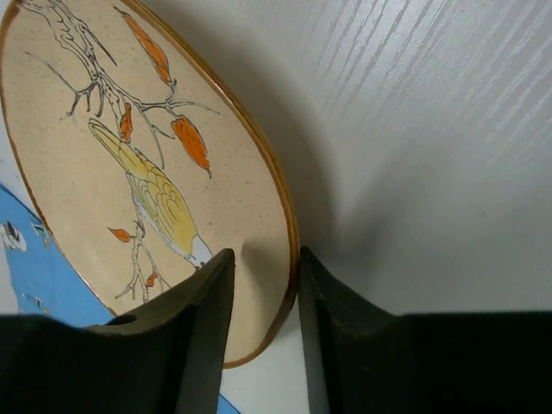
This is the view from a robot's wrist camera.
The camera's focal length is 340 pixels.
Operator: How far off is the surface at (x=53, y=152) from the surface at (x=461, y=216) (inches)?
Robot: 8 inches.
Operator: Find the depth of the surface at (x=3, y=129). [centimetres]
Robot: 27 centimetres.
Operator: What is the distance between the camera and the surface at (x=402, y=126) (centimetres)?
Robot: 11 centimetres.
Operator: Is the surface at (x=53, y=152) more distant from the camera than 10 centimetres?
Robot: Yes.
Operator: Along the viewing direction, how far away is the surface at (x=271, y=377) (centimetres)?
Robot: 21 centimetres.
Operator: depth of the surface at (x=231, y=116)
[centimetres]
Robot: 12 centimetres.
